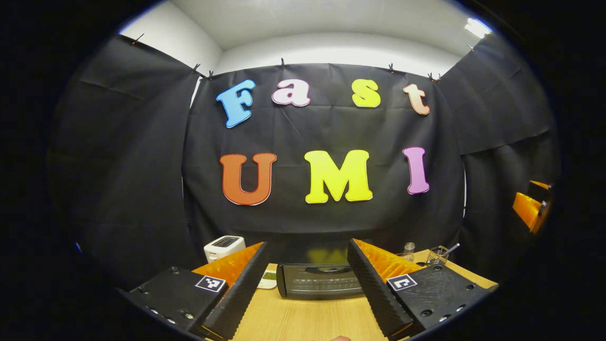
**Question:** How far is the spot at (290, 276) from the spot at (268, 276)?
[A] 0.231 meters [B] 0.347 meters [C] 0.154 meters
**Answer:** A

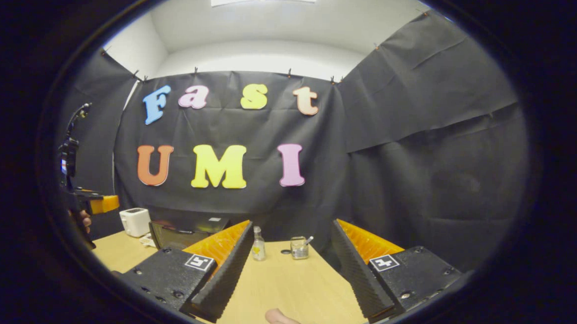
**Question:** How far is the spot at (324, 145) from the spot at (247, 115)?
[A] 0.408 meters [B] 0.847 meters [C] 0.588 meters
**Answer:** C

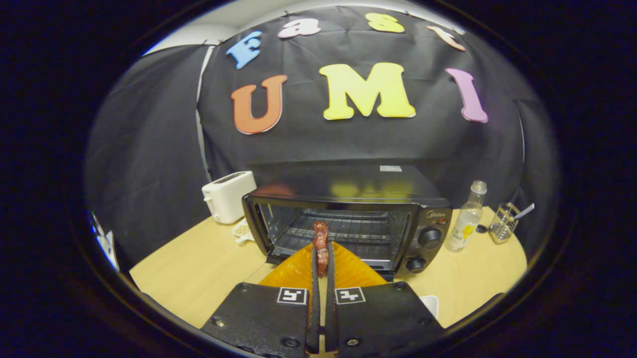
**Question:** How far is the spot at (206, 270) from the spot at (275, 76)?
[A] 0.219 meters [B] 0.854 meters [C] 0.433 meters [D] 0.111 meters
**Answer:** B

